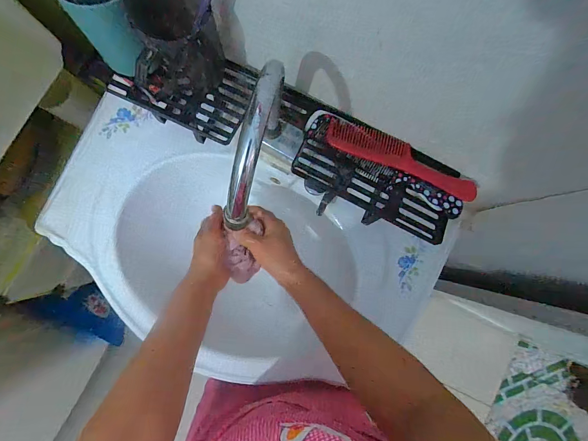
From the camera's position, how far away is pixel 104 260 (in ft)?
1.566

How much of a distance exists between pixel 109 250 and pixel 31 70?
261 millimetres

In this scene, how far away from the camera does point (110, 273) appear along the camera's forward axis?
1.569ft

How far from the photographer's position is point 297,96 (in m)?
0.406

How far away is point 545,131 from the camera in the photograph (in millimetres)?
396

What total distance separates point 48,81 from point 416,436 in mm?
624

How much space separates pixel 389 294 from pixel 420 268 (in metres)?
0.066

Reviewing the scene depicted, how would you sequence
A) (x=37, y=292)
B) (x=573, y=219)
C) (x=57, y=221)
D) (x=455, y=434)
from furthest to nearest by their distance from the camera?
1. (x=37, y=292)
2. (x=57, y=221)
3. (x=573, y=219)
4. (x=455, y=434)

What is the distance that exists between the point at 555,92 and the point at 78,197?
2.236 ft

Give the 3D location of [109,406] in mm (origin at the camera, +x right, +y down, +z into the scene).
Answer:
(-173, 175, 287)

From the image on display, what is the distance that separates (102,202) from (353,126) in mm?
397

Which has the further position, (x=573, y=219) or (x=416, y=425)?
(x=573, y=219)

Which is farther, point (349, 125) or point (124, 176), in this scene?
point (124, 176)

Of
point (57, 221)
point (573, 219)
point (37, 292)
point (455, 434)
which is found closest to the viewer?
point (455, 434)

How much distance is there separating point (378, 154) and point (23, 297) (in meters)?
0.740

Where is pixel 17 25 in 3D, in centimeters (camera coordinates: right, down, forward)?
(-32.0, -22.5, 35.4)

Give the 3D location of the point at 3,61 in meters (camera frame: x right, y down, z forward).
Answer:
(-0.345, -0.189, 0.363)

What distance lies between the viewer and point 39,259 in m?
0.623

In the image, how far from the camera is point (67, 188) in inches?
18.56

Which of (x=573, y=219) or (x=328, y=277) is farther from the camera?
(x=328, y=277)

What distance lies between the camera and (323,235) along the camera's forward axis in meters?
0.549

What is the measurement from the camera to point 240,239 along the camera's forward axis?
1.412 feet

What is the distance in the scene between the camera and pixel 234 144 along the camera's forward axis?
491 mm
